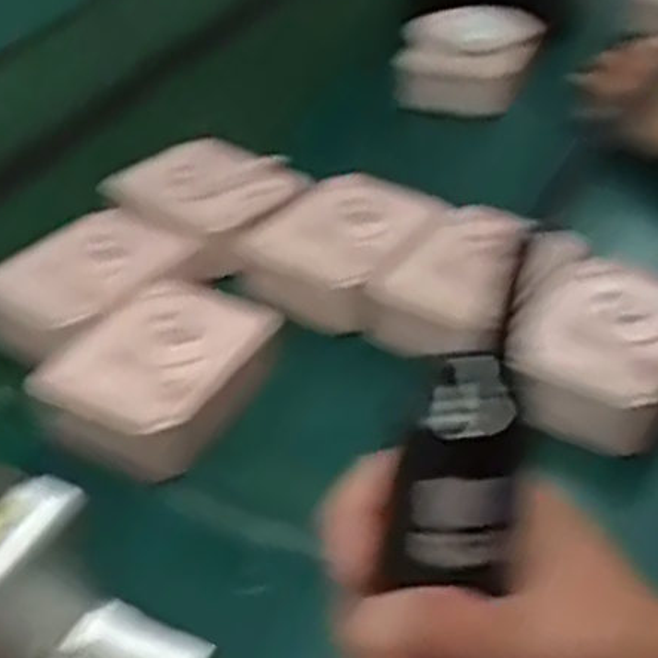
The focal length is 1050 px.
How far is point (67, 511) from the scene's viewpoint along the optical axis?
39.7 centimetres

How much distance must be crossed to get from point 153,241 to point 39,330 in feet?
0.359

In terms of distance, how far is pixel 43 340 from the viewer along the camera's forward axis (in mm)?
681

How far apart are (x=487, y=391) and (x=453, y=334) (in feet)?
1.351

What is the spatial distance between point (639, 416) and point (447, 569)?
0.347 meters

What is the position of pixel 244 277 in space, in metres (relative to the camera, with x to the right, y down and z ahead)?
(-0.060, -0.037, 0.746)

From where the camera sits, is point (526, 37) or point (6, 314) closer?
point (6, 314)

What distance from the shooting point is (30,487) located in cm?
40.3

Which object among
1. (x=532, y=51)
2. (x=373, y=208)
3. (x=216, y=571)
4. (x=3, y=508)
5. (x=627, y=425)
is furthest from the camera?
(x=532, y=51)

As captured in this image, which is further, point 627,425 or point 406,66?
point 406,66

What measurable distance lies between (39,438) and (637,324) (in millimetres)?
370

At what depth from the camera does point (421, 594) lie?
0.291 meters

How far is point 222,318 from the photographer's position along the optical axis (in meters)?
0.658

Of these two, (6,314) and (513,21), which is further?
(513,21)

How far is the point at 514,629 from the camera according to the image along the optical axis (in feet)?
0.987

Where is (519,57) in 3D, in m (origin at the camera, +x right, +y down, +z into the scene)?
(0.172, -0.246, 0.962)

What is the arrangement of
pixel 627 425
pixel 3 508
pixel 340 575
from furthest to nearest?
1. pixel 627 425
2. pixel 3 508
3. pixel 340 575

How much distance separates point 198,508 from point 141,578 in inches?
2.09

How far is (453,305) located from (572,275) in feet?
0.263

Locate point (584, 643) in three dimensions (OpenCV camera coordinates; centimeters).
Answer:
(7.6, 9.3, 31.1)

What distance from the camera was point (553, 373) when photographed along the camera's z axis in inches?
24.12

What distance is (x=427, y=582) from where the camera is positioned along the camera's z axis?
0.964ft

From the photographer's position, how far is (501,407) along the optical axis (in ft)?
0.881
